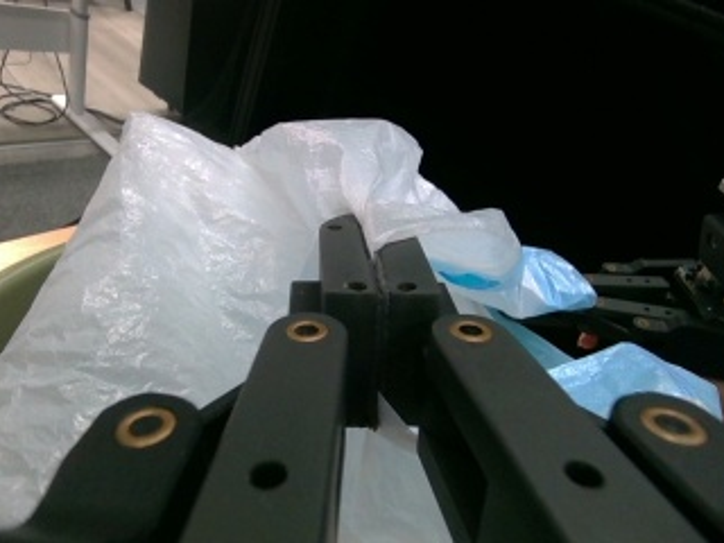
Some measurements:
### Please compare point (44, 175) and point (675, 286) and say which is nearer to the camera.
I'd say point (675, 286).

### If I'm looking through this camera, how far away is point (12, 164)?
Looks like 149 centimeters.

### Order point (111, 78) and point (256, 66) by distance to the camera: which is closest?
I'd say point (256, 66).

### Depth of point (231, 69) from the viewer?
I'd estimate 158 centimeters.

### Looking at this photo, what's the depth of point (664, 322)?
I'd estimate 25 centimeters.

